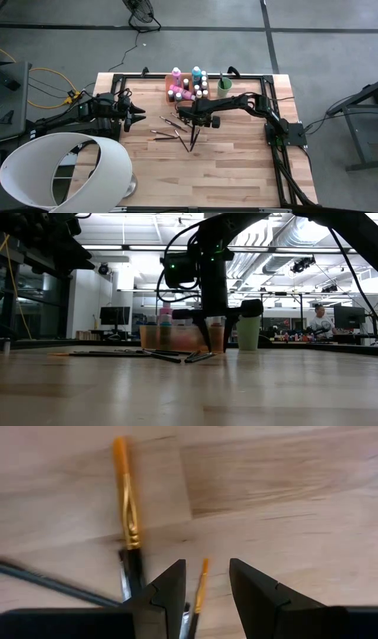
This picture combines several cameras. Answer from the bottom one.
- How far should the hand move laterally to line up with the small orange-tipped brush located at <199, 586>? Reply in plain English.
- 0.6 centimeters left, approximately.
- What 3D move, in the hand's own frame, puts the fingertips on the larger orange-bristled brush located at <128, 496>? Reply in plain English.
- The move is 4.5 centimeters left, 3.8 centimeters up and 0.6 centimeters forward.
- What distance along the pointing axis separates the jaws from the small orange-tipped brush located at <199, 586>? Reply in plain English.
- The small orange-tipped brush located at <199, 586>: 0.6 centimeters.
- As the gripper's camera sees it, which way, up or down, to aim at the small orange-tipped brush located at <199, 586>? Reply in plain English.
- Needs to go down.
